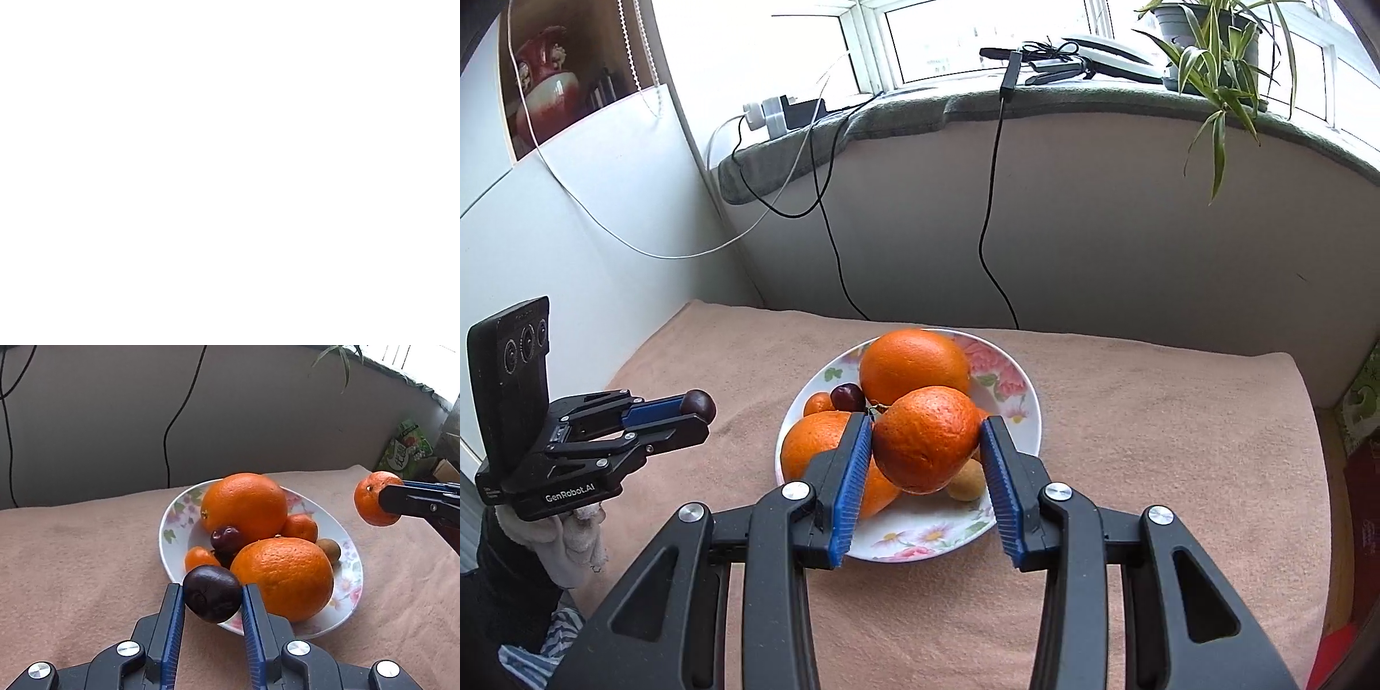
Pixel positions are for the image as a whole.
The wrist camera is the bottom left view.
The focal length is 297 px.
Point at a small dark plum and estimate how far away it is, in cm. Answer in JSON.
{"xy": [212, 594], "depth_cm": 11.3}
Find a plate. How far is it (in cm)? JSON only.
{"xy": [352, 581], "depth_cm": 23.0}
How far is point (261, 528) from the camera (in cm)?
23.8
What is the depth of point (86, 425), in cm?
36.2
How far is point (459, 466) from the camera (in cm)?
90.1
